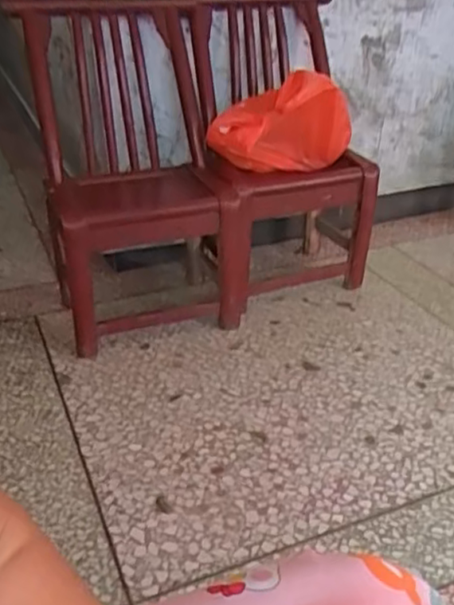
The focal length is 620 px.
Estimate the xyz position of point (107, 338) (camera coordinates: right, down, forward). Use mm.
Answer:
(-279, 85, 1453)

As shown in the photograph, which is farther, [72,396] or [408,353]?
[408,353]

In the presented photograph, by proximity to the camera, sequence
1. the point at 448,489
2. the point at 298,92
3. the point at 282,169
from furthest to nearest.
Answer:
the point at 282,169 > the point at 298,92 > the point at 448,489

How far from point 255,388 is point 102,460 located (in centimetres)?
35.8

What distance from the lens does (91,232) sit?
4.124ft

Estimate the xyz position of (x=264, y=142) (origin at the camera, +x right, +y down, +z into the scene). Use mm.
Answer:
(87, -371, 1491)

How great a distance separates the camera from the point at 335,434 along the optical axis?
117.4 cm

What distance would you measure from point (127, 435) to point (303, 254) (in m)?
0.954

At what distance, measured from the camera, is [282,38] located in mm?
1508

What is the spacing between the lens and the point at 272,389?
1293mm

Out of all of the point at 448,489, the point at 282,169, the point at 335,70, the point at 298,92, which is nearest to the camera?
the point at 448,489

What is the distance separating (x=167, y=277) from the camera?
1764mm

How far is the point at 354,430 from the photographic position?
118.3cm

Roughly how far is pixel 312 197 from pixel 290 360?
1.354 feet

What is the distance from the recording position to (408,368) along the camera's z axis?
4.495ft

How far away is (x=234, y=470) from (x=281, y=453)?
96mm

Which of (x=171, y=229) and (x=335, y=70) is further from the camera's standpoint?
(x=335, y=70)

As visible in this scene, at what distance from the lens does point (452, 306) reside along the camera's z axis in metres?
1.723

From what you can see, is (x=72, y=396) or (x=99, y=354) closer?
(x=72, y=396)

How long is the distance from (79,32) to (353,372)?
946 millimetres

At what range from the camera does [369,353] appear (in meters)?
1.407

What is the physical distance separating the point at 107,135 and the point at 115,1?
0.893 ft

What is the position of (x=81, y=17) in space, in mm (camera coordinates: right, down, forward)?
(-307, -600, 1368)
